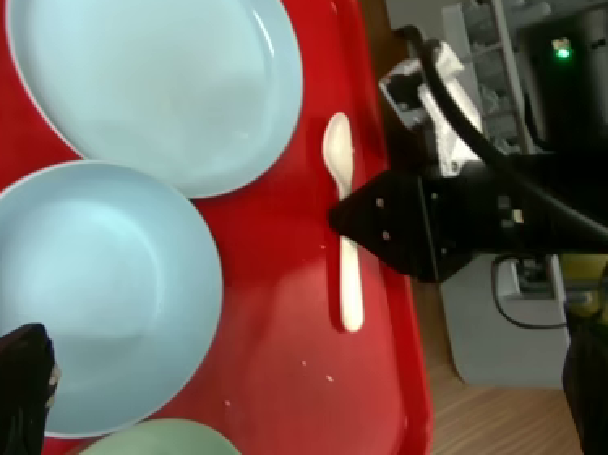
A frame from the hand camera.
Estimate the left/right move needed to align the gripper with the red tray at (x=304, y=389).
Answer:
Left by 6 mm.
For the red tray at (x=304, y=389), give the up-or-down offset from the gripper's boresight in the wrist image.
Answer:
Down by 210 mm.
If the gripper moves 90 mm in the direction it points, is it still short of the red tray at (x=304, y=389), or not? Return a boolean.
Answer:
True
